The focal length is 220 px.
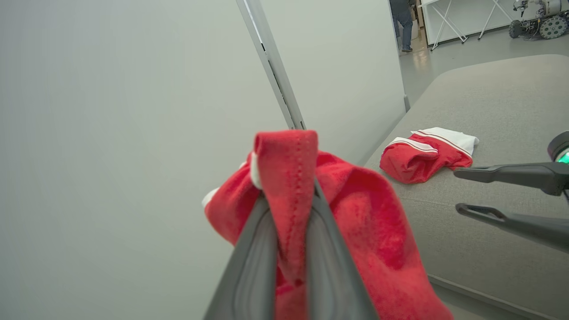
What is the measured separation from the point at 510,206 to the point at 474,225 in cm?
7.1

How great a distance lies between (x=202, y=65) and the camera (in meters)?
0.57

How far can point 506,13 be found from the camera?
277.2 centimetres

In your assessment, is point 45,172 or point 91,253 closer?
point 45,172

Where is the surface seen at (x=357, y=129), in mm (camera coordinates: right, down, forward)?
(364, -119, 1083)

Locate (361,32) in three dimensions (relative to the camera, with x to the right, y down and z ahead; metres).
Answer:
(0.383, -0.603, 1.071)

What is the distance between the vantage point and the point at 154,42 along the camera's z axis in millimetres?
491

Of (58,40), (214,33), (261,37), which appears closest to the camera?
(58,40)

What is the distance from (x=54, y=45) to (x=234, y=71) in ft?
1.28

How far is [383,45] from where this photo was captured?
1.22 m

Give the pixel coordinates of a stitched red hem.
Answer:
[286,178]

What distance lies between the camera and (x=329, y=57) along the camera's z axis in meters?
0.92

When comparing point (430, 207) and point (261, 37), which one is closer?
point (430, 207)

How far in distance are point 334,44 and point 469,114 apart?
579 millimetres

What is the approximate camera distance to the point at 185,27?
1.754 feet

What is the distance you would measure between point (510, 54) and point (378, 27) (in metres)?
2.22

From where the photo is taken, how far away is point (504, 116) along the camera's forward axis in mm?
586

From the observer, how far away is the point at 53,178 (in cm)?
38.7
